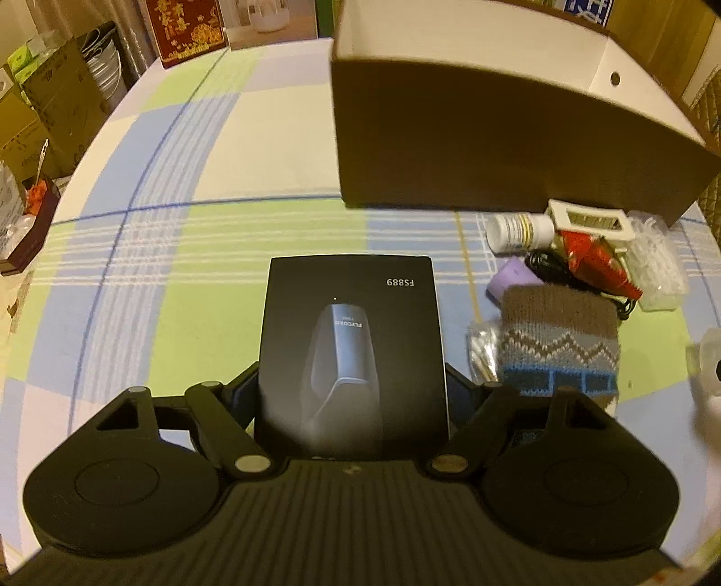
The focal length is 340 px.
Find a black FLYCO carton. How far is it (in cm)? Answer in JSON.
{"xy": [351, 381], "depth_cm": 12.3}
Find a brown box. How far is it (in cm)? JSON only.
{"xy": [481, 104], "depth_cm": 15.7}
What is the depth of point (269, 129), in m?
0.295
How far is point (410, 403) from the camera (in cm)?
12.4
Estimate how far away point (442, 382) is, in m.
0.127
